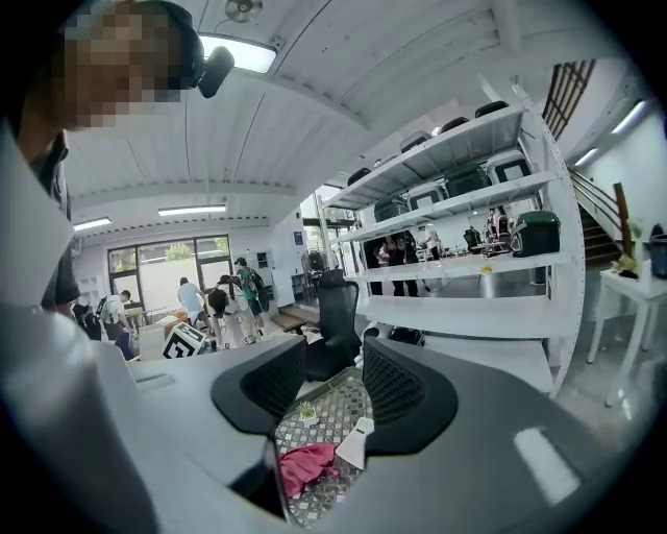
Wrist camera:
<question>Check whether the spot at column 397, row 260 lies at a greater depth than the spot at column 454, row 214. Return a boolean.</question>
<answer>true</answer>
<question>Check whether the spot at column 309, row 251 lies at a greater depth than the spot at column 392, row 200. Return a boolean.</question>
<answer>true</answer>
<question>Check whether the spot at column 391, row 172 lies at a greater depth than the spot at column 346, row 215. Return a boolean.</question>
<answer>false</answer>
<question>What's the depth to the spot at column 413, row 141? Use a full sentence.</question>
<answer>In camera coordinates, the spot at column 413, row 141 has a depth of 1.00 m.</answer>
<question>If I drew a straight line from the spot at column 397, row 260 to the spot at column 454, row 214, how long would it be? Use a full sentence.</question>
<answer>Measured in 3D, the distance from the spot at column 397, row 260 to the spot at column 454, row 214 is 1.28 m.</answer>
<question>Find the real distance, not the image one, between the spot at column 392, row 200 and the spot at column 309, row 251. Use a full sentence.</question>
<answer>The real-world distance between the spot at column 392, row 200 and the spot at column 309, row 251 is approximately 4.23 m.</answer>
